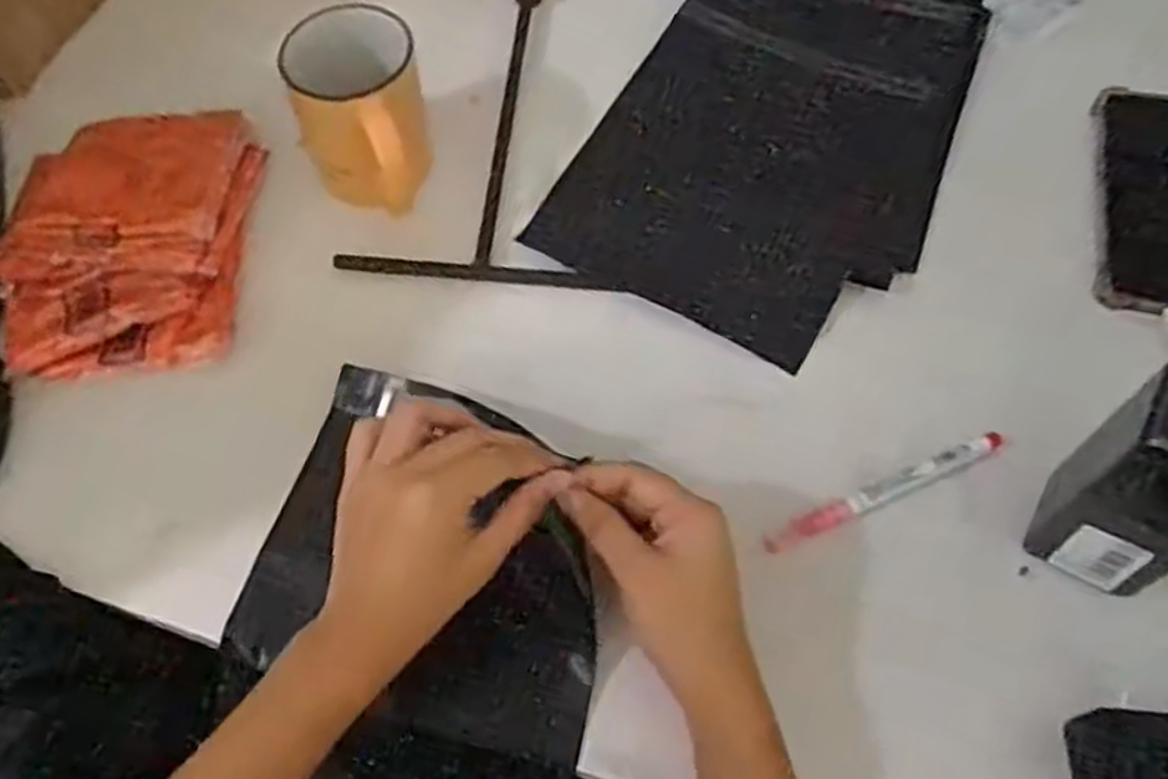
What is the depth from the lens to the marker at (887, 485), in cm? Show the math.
Edge pixels: (764, 545), (1004, 438)
Real size across the view ~ 13.8 cm
Size in the image = sqrt((1004 - 764)**2 + (545 - 438)**2) = 263 px
Focal length ~ 960 px
Distance from the camera = focal length * real size / size in the image = 960 * 13.8 / 263 = 50.4 cm
